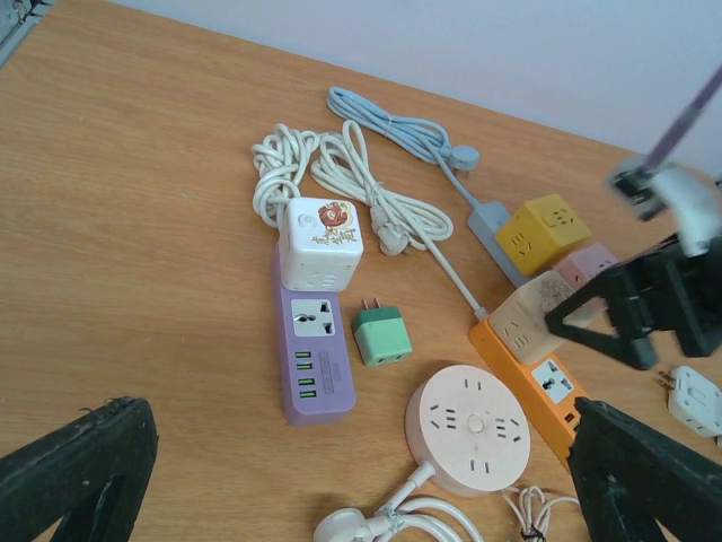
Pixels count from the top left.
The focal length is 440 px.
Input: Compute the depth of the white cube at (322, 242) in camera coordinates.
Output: 332 millimetres
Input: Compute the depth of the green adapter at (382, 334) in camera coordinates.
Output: 380 millimetres
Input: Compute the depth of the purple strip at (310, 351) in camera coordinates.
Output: 345 millimetres
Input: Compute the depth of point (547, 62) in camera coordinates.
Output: 658 millimetres
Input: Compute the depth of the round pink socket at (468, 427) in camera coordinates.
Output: 352 millimetres
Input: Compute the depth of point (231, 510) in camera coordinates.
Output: 295 millimetres
